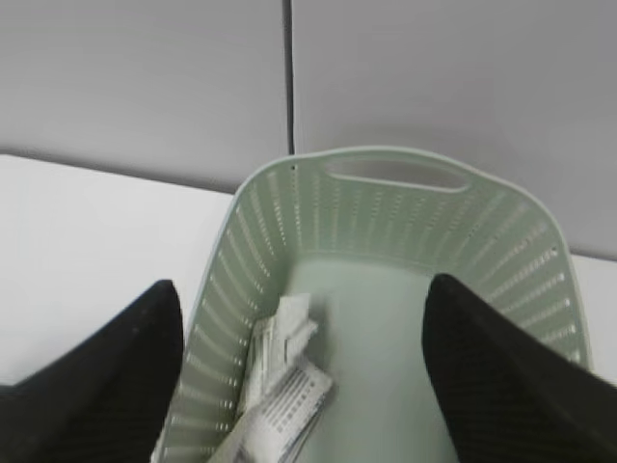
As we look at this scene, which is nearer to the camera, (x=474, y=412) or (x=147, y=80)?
(x=474, y=412)

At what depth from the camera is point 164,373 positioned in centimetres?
10.6

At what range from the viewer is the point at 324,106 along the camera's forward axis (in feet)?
0.977

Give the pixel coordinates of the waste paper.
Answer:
[284,387]

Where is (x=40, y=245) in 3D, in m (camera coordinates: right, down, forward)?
(-0.206, 0.024, 0.364)

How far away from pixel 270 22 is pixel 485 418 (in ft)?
0.702

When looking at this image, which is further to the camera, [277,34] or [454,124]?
[454,124]

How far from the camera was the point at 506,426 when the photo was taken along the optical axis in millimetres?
79

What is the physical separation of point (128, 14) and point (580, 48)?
23.1 centimetres

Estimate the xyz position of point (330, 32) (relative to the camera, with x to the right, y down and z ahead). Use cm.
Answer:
(1.0, -9.4, 24.7)

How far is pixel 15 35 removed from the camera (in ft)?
0.956

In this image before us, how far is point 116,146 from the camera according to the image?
39.0 cm

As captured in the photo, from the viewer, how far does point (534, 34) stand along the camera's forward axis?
22.3cm

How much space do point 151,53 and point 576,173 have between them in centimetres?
27.5

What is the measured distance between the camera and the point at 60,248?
1.190 feet

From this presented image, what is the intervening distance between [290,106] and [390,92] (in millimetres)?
65

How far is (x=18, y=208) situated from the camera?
377mm

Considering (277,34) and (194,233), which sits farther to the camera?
(194,233)
